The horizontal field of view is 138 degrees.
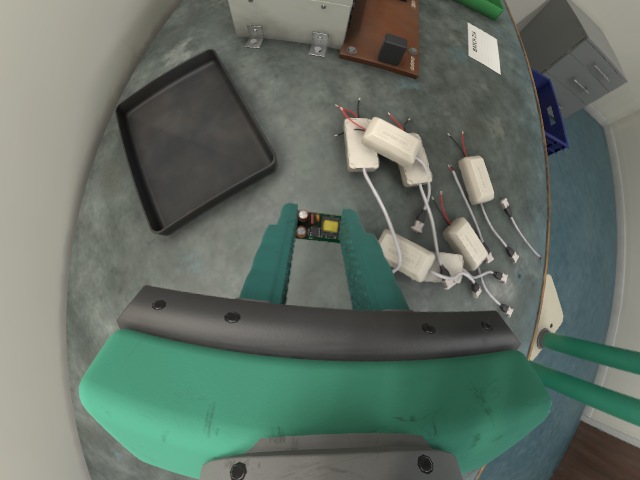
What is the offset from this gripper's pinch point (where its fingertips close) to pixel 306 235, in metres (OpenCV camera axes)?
(-0.010, 0.012, 0.013)

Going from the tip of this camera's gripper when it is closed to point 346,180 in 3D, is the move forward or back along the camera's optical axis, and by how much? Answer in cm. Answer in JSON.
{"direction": "forward", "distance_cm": 10.7}

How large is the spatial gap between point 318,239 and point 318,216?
20 millimetres

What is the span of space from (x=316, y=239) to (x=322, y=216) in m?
0.02

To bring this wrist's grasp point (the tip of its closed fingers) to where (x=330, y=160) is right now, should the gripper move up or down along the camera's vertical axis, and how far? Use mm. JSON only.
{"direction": "up", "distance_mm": 82}

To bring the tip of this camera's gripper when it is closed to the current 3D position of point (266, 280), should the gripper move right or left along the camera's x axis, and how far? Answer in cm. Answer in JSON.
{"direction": "left", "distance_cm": 2.1}

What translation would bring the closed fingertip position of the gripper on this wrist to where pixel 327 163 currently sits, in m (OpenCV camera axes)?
(0.010, -0.078, 0.107)

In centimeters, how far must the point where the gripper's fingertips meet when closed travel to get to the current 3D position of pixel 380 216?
13.0

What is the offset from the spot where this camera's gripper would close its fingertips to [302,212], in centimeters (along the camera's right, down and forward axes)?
(-1.3, -0.6, -0.1)

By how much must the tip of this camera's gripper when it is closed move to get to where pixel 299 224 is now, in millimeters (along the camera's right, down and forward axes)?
(-16, 2, 13)

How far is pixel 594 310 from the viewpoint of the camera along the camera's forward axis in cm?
117.4

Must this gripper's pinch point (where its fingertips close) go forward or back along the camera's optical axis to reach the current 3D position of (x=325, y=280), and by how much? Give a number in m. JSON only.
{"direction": "forward", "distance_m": 0.096}

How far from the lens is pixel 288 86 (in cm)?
32.1

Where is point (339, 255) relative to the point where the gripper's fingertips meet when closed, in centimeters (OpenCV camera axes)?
(2.3, 3.3, 9.9)

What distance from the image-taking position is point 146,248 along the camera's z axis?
290 mm

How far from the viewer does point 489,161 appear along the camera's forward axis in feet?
1.10

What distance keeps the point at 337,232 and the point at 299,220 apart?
0.04 m

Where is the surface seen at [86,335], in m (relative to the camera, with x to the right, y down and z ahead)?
(-0.349, 0.143, 0.270)

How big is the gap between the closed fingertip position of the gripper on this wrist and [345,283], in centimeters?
12.1

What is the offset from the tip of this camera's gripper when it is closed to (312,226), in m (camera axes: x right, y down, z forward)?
(-0.005, 0.004, 0.014)
